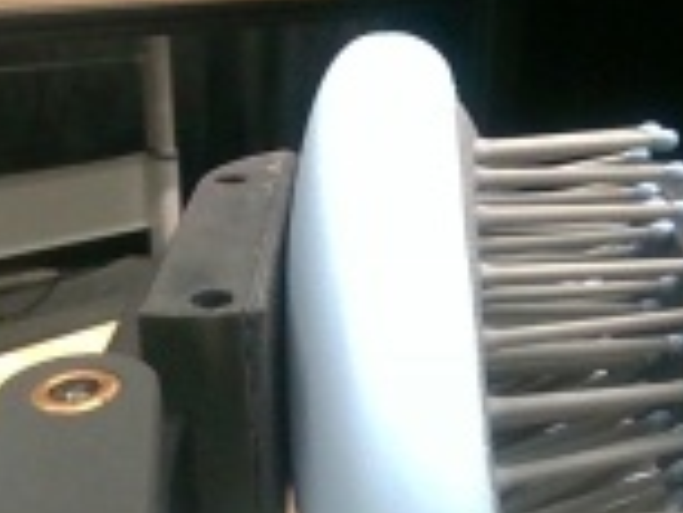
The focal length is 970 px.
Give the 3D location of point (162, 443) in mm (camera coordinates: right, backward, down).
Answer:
(-14, -75, 15)

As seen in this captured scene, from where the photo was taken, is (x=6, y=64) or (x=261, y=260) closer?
(x=261, y=260)

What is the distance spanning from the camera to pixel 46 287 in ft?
7.494

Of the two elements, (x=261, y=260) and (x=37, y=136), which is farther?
(x=37, y=136)

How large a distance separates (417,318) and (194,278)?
0.83 inches

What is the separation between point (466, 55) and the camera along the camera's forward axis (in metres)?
1.648

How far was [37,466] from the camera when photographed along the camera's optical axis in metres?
0.071

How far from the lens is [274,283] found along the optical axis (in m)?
0.092

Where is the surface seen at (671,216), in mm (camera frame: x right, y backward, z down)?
(36, -104, -4)

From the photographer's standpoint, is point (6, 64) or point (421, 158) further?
point (6, 64)

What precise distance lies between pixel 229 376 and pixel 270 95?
2.384m

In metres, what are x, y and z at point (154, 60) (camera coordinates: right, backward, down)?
(-0.334, -1.797, -0.352)

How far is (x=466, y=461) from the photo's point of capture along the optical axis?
0.078 meters

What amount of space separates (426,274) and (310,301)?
0.011 meters

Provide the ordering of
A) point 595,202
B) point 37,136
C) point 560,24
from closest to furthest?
point 595,202, point 560,24, point 37,136

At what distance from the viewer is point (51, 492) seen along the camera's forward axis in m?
0.068

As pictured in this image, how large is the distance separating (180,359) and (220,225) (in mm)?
20

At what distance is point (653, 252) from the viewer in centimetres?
10.3

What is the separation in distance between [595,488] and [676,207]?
34 mm

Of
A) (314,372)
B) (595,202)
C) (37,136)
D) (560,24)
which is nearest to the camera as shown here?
(314,372)

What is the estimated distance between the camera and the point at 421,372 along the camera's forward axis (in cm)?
8.1

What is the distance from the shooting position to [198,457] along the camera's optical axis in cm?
8.6
